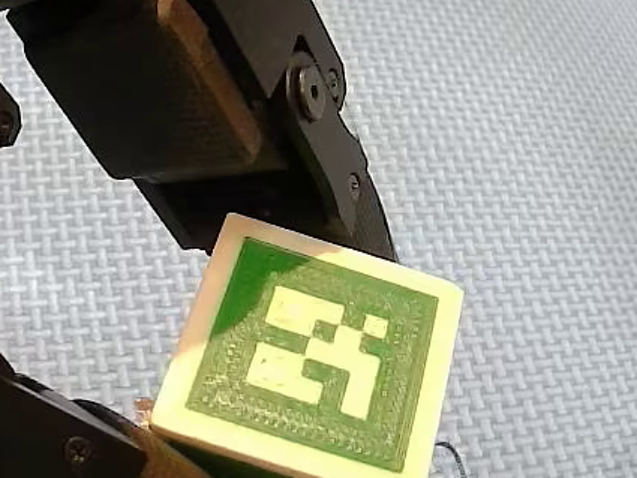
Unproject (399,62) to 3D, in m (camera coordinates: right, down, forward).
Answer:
(0.025, -0.053, 0.301)

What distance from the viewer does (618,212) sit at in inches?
11.31

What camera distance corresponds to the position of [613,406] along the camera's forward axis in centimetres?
23.8

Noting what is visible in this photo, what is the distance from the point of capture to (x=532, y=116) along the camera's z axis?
304 mm

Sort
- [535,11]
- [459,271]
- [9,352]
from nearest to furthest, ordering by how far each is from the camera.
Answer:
[9,352], [459,271], [535,11]

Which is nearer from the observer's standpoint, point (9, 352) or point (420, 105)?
point (9, 352)

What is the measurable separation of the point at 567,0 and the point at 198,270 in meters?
0.205

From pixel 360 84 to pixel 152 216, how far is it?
0.083 metres

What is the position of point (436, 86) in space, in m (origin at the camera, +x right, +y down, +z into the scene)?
(0.036, -0.046, 0.299)

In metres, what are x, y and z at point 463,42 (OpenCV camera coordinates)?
(0.048, -0.063, 0.319)

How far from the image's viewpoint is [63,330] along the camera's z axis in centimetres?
20.8

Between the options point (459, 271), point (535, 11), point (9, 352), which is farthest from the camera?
point (535, 11)

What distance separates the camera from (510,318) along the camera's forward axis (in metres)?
0.247

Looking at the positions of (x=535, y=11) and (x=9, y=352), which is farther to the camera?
(x=535, y=11)

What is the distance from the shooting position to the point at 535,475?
0.218 metres

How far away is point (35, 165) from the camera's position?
0.770ft

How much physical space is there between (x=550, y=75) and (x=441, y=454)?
0.155 meters

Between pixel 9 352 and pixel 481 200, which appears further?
pixel 481 200

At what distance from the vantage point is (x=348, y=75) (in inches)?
11.39

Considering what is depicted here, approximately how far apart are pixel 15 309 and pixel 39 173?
4.0 centimetres

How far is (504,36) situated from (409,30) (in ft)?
0.122

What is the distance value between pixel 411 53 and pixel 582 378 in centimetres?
11.8

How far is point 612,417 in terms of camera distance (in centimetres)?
23.6
